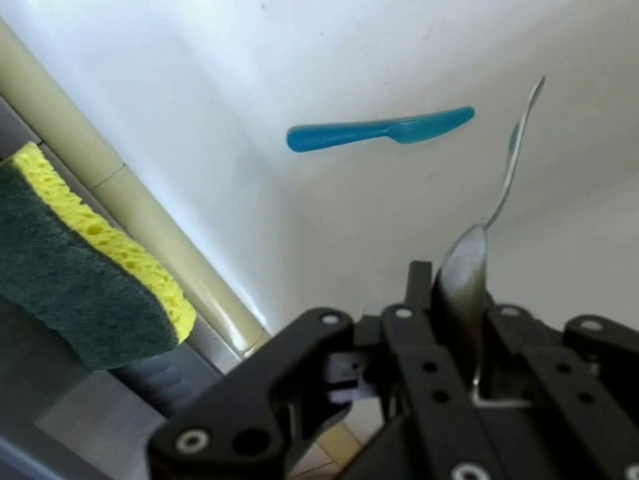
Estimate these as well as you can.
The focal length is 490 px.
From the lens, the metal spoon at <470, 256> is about 14 cm away.
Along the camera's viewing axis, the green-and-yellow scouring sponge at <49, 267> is 24 cm out.
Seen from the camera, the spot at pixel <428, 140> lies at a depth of 46 cm.
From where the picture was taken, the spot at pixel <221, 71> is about 42 cm away.
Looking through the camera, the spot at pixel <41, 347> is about 27 cm away.
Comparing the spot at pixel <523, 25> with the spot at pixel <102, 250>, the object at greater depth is the spot at pixel <523, 25>.
